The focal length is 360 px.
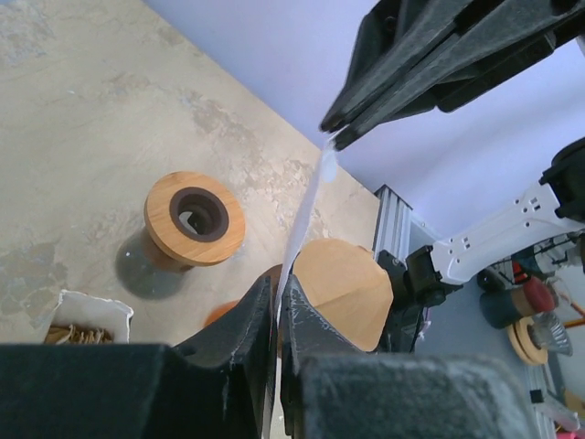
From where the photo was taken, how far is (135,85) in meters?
0.56

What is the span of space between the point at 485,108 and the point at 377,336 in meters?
0.58

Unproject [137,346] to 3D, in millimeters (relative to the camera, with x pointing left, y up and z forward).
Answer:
(16, -12, 35)

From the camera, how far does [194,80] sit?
0.65 metres

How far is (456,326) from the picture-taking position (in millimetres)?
765

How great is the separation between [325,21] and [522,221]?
1.573 ft

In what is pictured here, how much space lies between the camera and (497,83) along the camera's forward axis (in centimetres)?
15.9

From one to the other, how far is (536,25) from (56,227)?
0.45 metres

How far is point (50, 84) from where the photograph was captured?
47.4cm

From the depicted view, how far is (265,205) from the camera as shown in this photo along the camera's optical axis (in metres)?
0.61

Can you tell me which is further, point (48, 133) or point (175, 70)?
point (175, 70)

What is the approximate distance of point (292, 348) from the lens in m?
0.07

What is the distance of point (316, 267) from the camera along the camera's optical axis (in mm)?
300

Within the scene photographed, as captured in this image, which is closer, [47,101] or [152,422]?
[152,422]

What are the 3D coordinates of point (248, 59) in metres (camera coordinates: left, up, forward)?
(0.101, 0.334, 0.728)

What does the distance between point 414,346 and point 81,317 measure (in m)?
0.56

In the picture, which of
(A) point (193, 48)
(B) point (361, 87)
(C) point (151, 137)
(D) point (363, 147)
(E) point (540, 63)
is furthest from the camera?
(D) point (363, 147)
